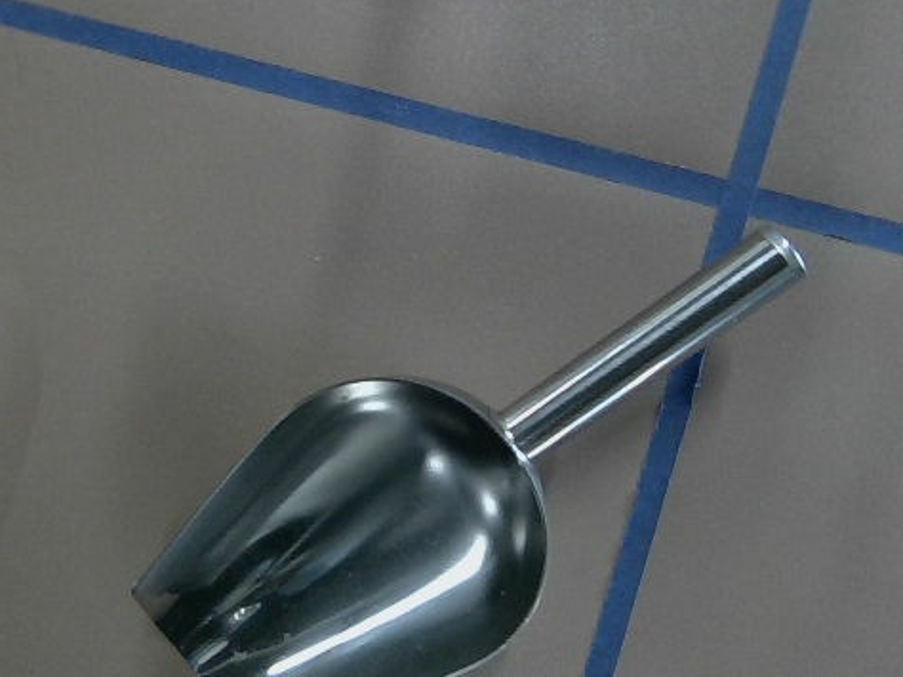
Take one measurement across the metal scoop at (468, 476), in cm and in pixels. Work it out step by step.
Real size ≈ 23.0 cm
Endpoints: (196, 674), (788, 244)
Apparent size = √((788 − 196)² + (674 − 244)²) = 732 px
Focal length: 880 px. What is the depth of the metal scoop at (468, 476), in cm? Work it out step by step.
Depth = focal length × real size ÷ apparent size = 880 × 23.0 ÷ 732 = 27.7 cm
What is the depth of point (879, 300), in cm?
29.2
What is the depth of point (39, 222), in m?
0.315
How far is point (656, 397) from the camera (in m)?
0.298
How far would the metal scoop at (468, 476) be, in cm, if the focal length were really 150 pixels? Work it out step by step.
Depth = focal length × real size ÷ apparent size = 150 × 23.0 ÷ 732 = 4.7 cm
